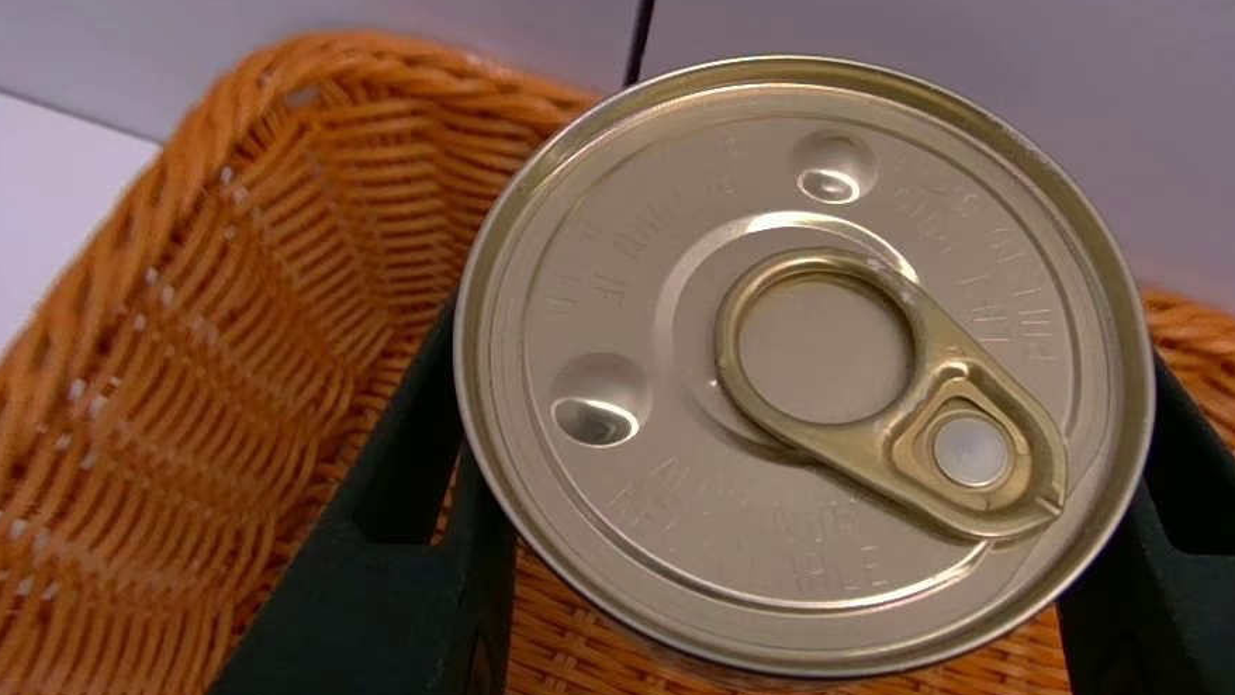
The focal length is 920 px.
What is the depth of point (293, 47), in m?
0.21
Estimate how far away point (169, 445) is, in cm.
19.3
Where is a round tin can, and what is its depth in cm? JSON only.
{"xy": [789, 251], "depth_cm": 9.0}
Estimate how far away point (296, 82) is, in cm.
20.5
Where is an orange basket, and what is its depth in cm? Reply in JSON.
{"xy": [21, 633], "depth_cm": 16.4}
